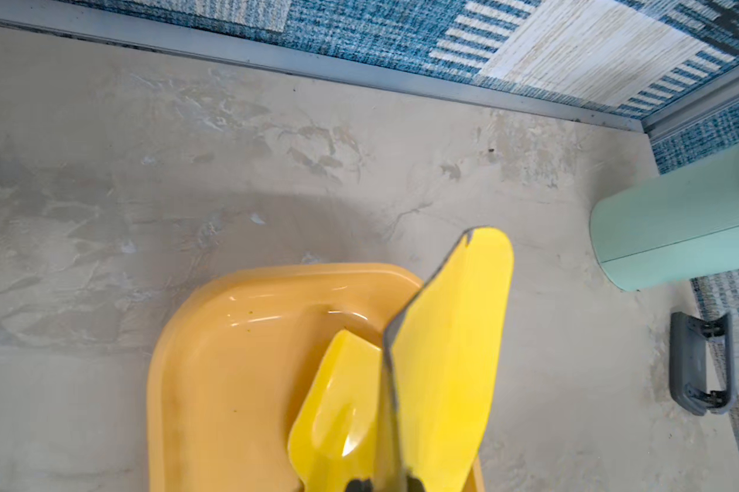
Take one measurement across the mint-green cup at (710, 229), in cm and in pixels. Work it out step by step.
True size ≈ 9.7 cm
Opposite edges: (685, 167), (727, 270)
Apparent size = √((727 − 685)² + (270 − 167)²) = 111 px
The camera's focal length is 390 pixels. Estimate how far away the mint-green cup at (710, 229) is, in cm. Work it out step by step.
Depth = focal length × true size ÷ apparent size = 390 × 9.7 ÷ 111 = 34.1 cm
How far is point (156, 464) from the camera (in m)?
0.152
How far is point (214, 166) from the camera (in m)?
0.257
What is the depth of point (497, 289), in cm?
11.0
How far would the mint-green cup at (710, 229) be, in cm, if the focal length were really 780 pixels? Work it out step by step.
Depth = focal length × true size ÷ apparent size = 780 × 9.7 ÷ 111 = 68.2 cm
